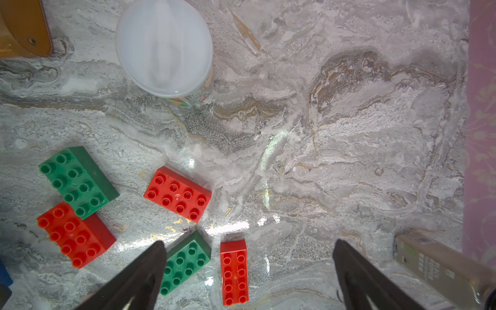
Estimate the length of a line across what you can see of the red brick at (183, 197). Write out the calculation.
True size ≈ 6.4 cm
Endpoints: (151, 180), (205, 208)
Size in the image = √((205 - 151)² + (208 - 180)²) = 61 px
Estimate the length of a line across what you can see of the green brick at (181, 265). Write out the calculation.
True size ≈ 3.5 cm
Endpoints: (170, 250), (190, 276)
Size in the image = √((190 - 170)² + (276 - 250)²) = 33 px
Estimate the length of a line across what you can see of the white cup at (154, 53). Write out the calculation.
True size ≈ 6.7 cm
Endpoints: (116, 53), (213, 53)
Size in the image = 213 - 116 = 97 px
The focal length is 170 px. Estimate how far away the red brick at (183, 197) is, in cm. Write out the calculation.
Distance from the camera = focal length · true size / size in the image = 170 · 6.4 / 61 = 17.8 cm
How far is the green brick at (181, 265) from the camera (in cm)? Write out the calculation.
Distance from the camera = focal length · true size / size in the image = 170 · 3.5 / 33 = 18.0 cm
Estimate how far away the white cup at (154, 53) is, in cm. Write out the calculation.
Distance from the camera = focal length · true size / size in the image = 170 · 6.7 / 97 = 11.7 cm
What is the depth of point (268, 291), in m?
0.236
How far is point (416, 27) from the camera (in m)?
0.233
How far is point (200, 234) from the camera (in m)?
0.216
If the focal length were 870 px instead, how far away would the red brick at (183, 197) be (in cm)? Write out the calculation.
Distance from the camera = focal length · true size / size in the image = 870 · 6.4 / 61 = 91.3 cm
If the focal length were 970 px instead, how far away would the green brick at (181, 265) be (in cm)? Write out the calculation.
Distance from the camera = focal length · true size / size in the image = 970 · 3.5 / 33 = 102.9 cm
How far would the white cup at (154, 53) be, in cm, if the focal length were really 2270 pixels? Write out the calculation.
Distance from the camera = focal length · true size / size in the image = 2270 · 6.7 / 97 = 156.8 cm
